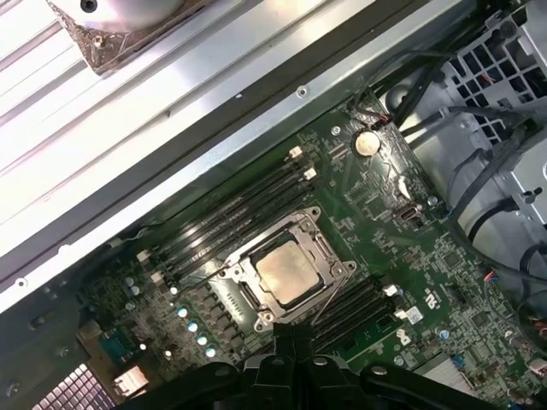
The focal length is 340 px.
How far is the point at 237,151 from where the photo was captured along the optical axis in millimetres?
140

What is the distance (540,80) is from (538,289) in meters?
0.178

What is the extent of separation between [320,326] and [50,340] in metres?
0.200

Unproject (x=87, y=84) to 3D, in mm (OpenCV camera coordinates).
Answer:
(-172, -116, 310)

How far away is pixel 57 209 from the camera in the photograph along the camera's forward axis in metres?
0.317

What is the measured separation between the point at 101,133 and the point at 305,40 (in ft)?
0.681

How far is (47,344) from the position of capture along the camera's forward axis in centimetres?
21.2

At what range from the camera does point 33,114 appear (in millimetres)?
312

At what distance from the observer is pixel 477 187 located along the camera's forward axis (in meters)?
0.231

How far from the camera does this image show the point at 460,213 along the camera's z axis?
0.838ft

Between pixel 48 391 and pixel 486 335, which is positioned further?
pixel 486 335

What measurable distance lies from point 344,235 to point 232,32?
21.0 centimetres

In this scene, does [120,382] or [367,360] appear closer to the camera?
[120,382]

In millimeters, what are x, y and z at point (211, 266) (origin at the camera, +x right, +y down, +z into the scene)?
(-54, 49, 293)

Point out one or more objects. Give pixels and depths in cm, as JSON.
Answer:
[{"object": "coin battery", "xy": [367, 143], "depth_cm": 28.3}]

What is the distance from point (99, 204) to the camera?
0.137 meters

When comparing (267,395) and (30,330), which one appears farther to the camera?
(30,330)

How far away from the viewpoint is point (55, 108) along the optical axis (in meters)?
0.311
